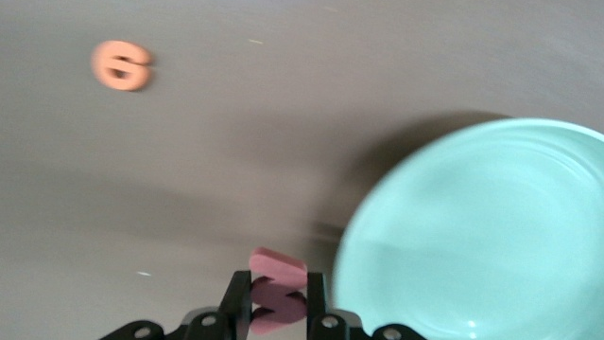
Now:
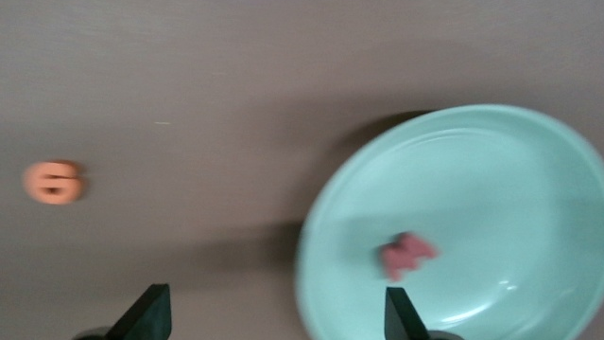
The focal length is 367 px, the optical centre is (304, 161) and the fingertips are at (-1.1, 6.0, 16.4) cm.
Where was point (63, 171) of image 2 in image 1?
[138, 57]
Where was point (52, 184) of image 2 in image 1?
[121, 67]
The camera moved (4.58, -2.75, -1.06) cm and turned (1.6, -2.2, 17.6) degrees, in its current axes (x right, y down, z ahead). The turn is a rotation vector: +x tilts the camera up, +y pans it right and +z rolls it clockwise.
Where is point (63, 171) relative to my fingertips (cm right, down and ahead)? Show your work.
Match in image 1: (138, 57)
Lens distortion: small
Corrected for the turn = (138, 57) rotated by (-1.6, 2.2, -17.6) degrees = (134, 121)
Shift in x = 134 - 63 = 71 px
Pixels from centre = 134 - 304 = -170 px
Depth = (focal length * move right - pixels from centre * move ahead) / shift = (367 * 4.58 - (-170) * (-1.06)) / 71 = (1680.86 - 180.2) / 71 = 1500.66 / 71 = 21.1 cm
Right of the camera = (x - centre x) * depth / focal length = (63 - 304) * 21.1 / 367 = -13.9 cm
Down from the camera = (y - centre y) * depth / focal length = (171 - 161) * 21.1 / 367 = 0.6 cm
From the fingertips = (right, down, depth) - fingertips = (-13.9, 0.6, 21.1) - (-1.1, 6.0, 16.4) = (-12.8, -5.4, 4.7) cm
Would closing now pinch that exact spot? no
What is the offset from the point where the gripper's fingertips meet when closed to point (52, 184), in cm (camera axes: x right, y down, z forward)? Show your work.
Match in image 1: (121, 67)
Lens distortion: small
Corrected for the turn = (121, 67) rotated by (-1.6, 2.2, -17.6) degrees = (121, 135)
Shift in x = 121 - 52 = 69 px
Pixels from centre = 121 - 304 = -183 px
Depth = (focal length * move right - pixels from centre * move ahead) / shift = (367 * 4.58 - (-183) * (-1.06)) / 69 = (1680.86 - 193.98) / 69 = 1486.88 / 69 = 21.5 cm
Right of the camera ~ -14.9 cm
Down from the camera ~ 1.4 cm
From the fingertips = (right, down, depth) - fingertips = (-14.9, 1.4, 21.5) - (-1.1, 6.0, 16.4) = (-13.8, -4.6, 5.1) cm
Would closing now pinch that exact spot? no
